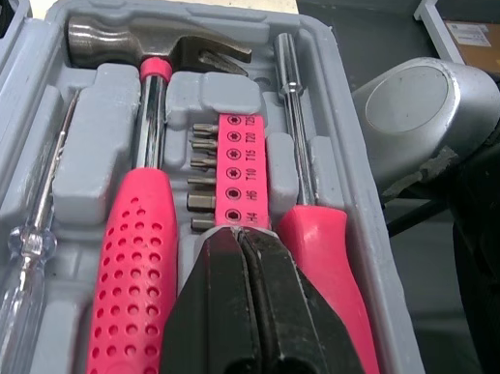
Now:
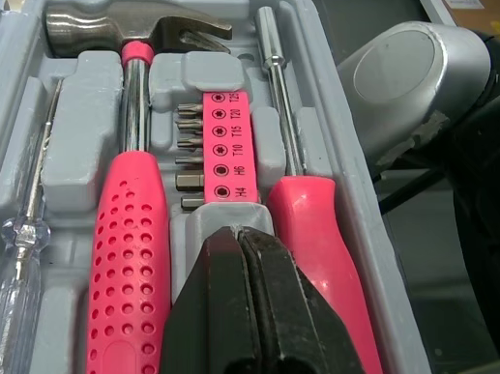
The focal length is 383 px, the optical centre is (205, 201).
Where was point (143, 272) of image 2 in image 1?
[150, 292]
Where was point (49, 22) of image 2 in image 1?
[71, 32]
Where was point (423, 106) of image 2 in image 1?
[433, 141]
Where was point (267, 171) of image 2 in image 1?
[279, 198]
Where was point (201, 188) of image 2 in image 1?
[212, 210]
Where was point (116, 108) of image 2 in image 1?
[132, 123]
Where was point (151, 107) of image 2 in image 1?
[166, 124]
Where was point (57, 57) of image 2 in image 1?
[76, 67]
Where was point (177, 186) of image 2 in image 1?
[188, 206]
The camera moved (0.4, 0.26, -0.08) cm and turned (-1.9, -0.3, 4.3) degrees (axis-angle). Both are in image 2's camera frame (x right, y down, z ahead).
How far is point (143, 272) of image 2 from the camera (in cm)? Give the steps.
Match in image 1: (150, 292)
Lens distortion: small
With the camera's turn undone = (150, 292) rotated by (1.9, 0.3, -4.3) degrees = (159, 282)
Parallax in x = 159 − 143 = 16 px
Pixels from centre = 159 − 205 = -46 px
Depth = (focal length × move right − pixels from centre × move ahead) / parallax = (383 × 0.4 − (-46) × (-0.08)) / 16 = (153.2 − 3.68) / 16 = 149.52 / 16 = 9.3 cm
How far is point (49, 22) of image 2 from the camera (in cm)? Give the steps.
Match in image 1: (71, 32)
Lens distortion: small
With the camera's turn undone = (71, 32) rotated by (1.9, 0.3, -4.3) degrees = (58, 28)
Parallax in x = 58 − 49 = 9 px, too small to triangulate
Depth by eye ≈ 14.8 cm
